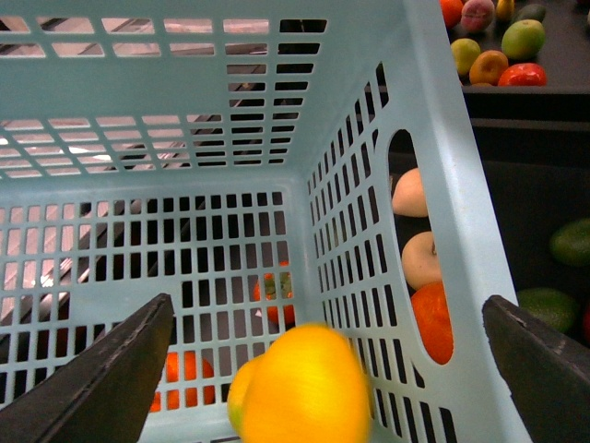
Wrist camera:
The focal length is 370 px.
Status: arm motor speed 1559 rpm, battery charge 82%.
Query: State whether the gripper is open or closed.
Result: Open
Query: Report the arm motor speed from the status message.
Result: The arm motor speed is 1559 rpm.
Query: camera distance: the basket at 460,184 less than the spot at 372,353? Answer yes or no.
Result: yes
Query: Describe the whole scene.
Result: A pale blue-green container with slotted sides fills much of the view, with a rounded yellow-orange object close to the camera in front of it. Red-orange, pale and dark green rounded items lie on a dark surface beyond it, and more colorful fruit-like items sit in the top right corner. Dark gripper fingers show at the left and right edges.
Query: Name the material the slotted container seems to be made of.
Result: Plastic
